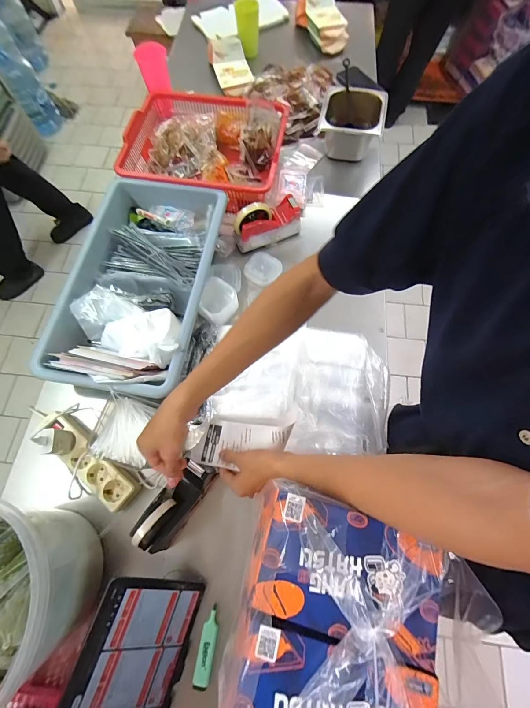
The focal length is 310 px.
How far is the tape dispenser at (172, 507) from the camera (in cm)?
52.5
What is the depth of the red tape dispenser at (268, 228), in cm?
73.1
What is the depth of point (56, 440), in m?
0.532
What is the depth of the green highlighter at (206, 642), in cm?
49.1
